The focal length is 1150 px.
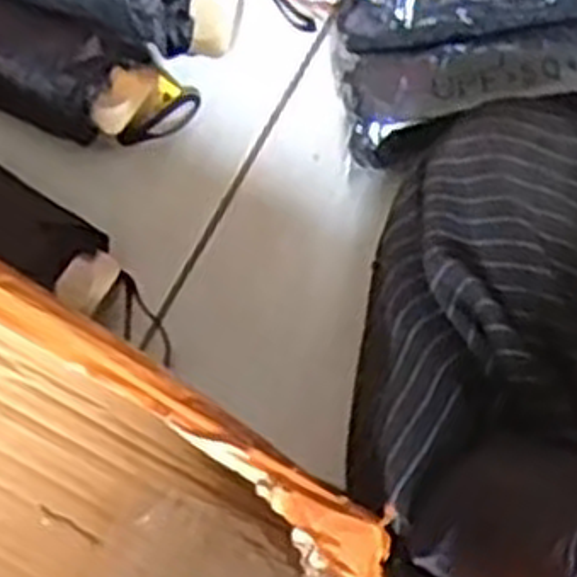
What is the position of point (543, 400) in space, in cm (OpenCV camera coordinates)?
(10.5, 4.6, 46.1)

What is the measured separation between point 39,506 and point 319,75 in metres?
0.284

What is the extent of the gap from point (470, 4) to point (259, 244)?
172 mm

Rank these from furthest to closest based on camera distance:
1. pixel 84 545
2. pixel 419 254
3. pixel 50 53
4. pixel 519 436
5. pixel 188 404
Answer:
pixel 50 53
pixel 84 545
pixel 419 254
pixel 519 436
pixel 188 404

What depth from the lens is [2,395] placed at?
61.3cm

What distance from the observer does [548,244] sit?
496mm

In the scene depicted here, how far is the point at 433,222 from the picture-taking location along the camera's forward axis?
51.2cm

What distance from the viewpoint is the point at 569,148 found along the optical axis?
516 mm

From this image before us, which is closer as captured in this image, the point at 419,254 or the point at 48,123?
the point at 419,254

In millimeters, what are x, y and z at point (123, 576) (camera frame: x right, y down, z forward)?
(-83, 144, 571)

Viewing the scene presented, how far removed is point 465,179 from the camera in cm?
52.5

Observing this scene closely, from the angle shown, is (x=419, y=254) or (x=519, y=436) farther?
(x=419, y=254)

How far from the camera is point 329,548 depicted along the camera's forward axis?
0.385 metres

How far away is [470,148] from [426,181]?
2.5 centimetres

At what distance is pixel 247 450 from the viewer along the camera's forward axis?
40.3 cm

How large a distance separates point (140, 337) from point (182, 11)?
185 mm

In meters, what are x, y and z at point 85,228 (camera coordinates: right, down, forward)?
(-0.104, -0.030, 0.609)

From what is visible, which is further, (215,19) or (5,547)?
(215,19)

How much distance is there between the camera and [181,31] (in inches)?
25.76

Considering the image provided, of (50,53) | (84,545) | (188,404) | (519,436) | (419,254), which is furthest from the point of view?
(50,53)

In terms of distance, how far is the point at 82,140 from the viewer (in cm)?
65.5

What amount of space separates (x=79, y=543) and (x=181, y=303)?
141mm

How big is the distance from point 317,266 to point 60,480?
180mm
